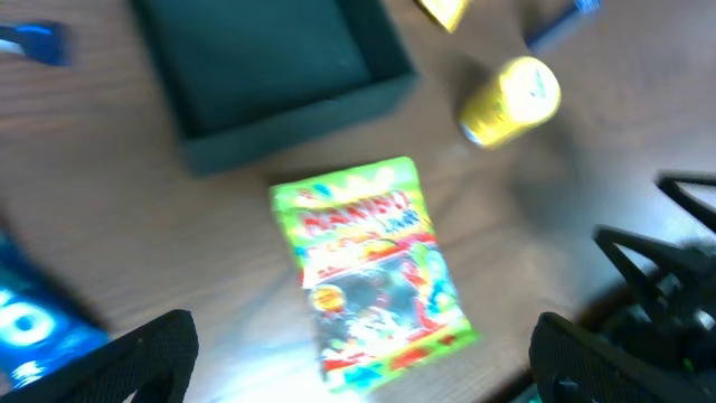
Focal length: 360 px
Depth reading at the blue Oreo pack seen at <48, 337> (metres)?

It's 0.232 m away.

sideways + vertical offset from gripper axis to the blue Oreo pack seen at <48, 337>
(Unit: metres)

0.201 m to the left and 0.108 m down, roughly.

